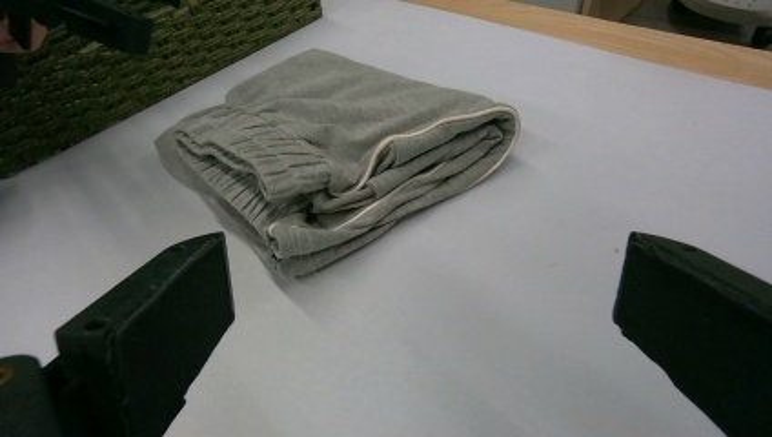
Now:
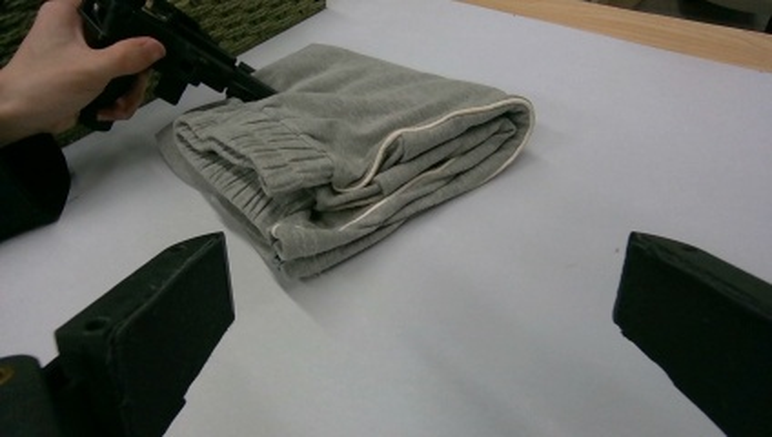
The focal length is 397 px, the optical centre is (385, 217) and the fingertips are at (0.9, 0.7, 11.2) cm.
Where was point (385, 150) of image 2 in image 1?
[377, 155]
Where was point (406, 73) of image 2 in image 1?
[399, 81]
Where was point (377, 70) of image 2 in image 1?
[371, 77]
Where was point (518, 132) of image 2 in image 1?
[504, 138]
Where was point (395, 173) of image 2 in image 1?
[387, 177]
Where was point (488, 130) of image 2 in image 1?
[476, 136]
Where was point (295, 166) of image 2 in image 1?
[295, 172]
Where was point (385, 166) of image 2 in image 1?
[377, 171]
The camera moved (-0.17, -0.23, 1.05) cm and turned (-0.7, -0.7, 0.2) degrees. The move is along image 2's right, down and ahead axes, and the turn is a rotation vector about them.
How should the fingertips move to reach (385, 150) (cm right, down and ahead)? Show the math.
Match in image 1: (377, 155)
Lens distortion: small
Corrected for the turn = (377, 155) rotated by (0.7, 0.7, -0.2) degrees = (382, 150)
Disparity in x = 382 - 385 = -3 px, too small to triangulate
Depth ≈ 23.1 cm
Right of the camera = (x - centre x) × depth / focal length = (385 - 385) × 23.1 / 397 = 0.0 cm
Down from the camera = (y - centre y) × depth / focal length = (150 - 217) × 23.1 / 397 = -3.9 cm
Offset = (right, down, depth) - fingertips = (0.0, -3.9, 23.1) - (0.9, 0.7, 11.2) = (-0.9, -4.6, 11.9) cm
Between the fingers? no
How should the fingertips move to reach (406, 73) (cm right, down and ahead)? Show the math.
Match in image 1: (399, 81)
Lens distortion: small
Corrected for the turn = (399, 81) rotated by (0.7, 0.7, -0.2) degrees = (403, 75)
Disparity in x = 403 - 406 = -3 px, too small to triangulate
Depth ≈ 31.2 cm
Right of the camera = (x - centre x) × depth / focal length = (406 - 385) × 31.2 / 397 = 1.7 cm
Down from the camera = (y - centre y) × depth / focal length = (73 - 217) × 31.2 / 397 = -11.3 cm
Offset = (right, down, depth) - fingertips = (1.7, -11.3, 31.2) - (0.9, 0.7, 11.2) = (0.8, -12.0, 20.0) cm
Between the fingers? no
